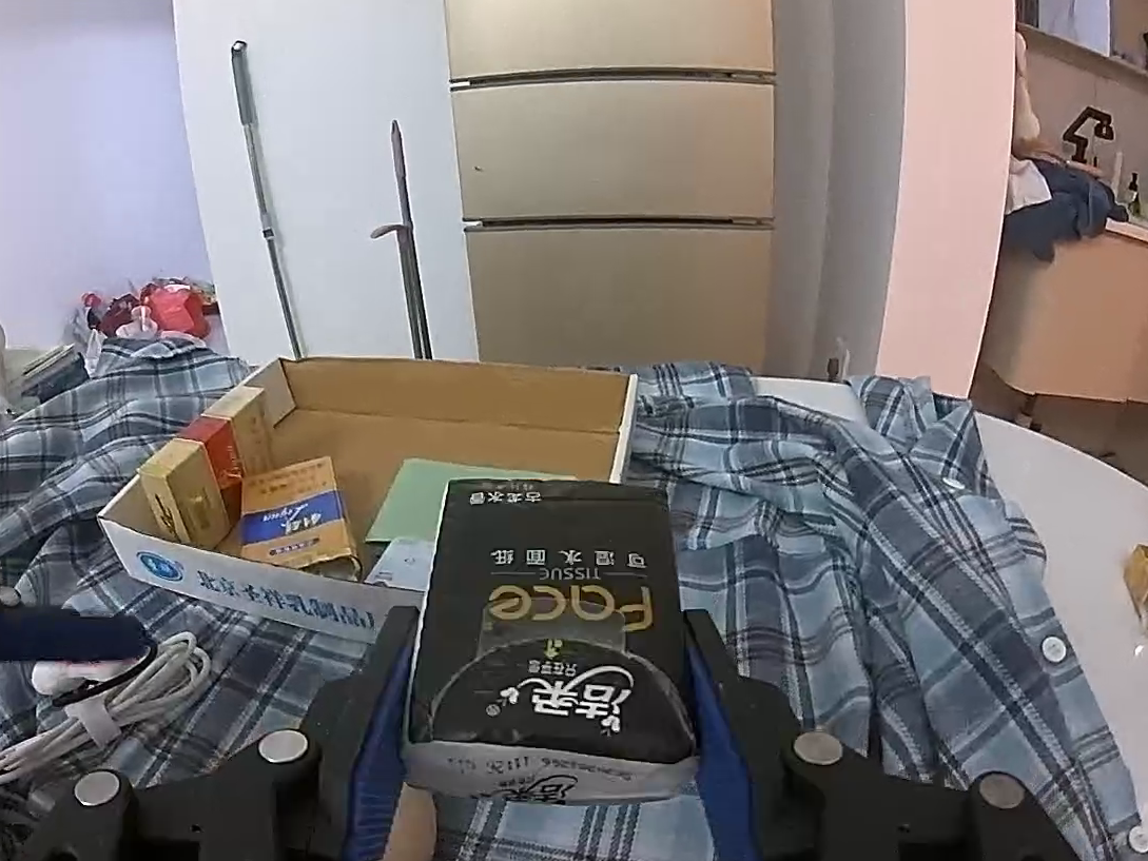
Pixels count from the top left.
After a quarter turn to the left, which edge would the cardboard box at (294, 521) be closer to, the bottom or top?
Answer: bottom
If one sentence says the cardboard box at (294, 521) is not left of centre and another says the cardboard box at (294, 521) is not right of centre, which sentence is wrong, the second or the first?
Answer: the first
